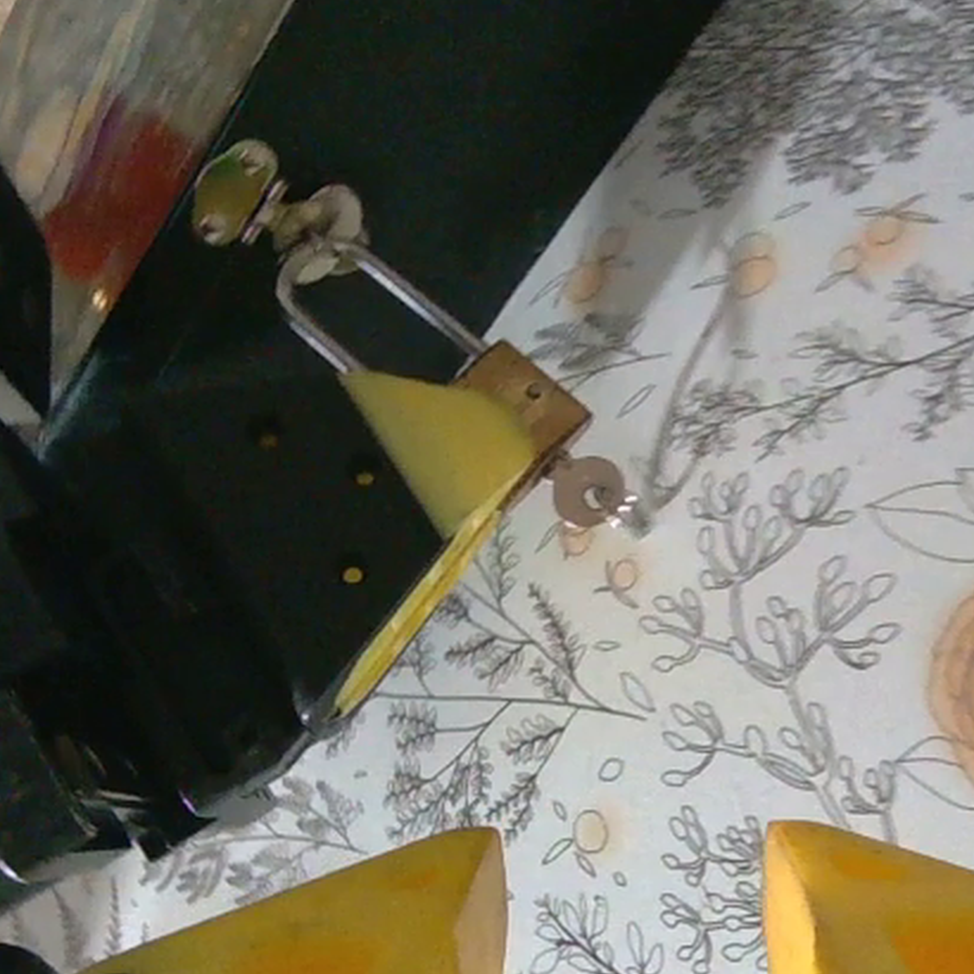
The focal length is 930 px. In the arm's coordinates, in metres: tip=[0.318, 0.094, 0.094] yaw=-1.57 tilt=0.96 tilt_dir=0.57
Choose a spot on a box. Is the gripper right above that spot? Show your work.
Box: at (452, 115)
Going straight down, the gripper lands at: (927, 847)
Error right in the picture ≈ -0.069 m
Error up in the picture ≈ 0.153 m
Picture right, in the arm's axes = (cos(yaw), sin(yaw)) = (cos(-1.57), sin(-1.57)) = (0.001, -1.000)
Picture up, in the arm's axes = (-sin(yaw), cos(yaw)) = (1.000, 0.001)
Move = error right * picture right + error up * picture up = -0.069 * (0.001, -1.000) + 0.153 * (1.000, 0.001) = (0.153, 0.069) m
New position = tip + move = (0.318, 0.094) + (0.153, 0.069) = (0.471, 0.163) m
Distance to move = sqrt(0.153^2 + 0.069^2) = 0.168 m
Lined up (within 0.02 m)? 0.168 >= 0.02, so no
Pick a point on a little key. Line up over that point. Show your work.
Little key: at (595, 495)
Going straight down, the gripper lands at: (927, 847)
Error right in the picture ≈ -0.059 m
Error up in the picture ≈ 0.072 m
Picture right, in the arm's axes = (cos(yaw), sin(yaw)) = (cos(-1.57), sin(-1.57)) = (0.001, -1.000)
Picture up, in the arm's axes = (-sin(yaw), cos(yaw)) = (1.000, 0.001)
Move = error right * picture right + error up * picture up = -0.059 * (0.001, -1.000) + 0.072 * (1.000, 0.001) = (0.072, 0.059) m
New position = tip + move = (0.318, 0.094) + (0.072, 0.059) = (0.390, 0.153) m
Distance to move = sqrt(0.072^2 + 0.059^2) = 0.093 m
Lined up already (within 0.02 m)? 0.093 >= 0.02, so no
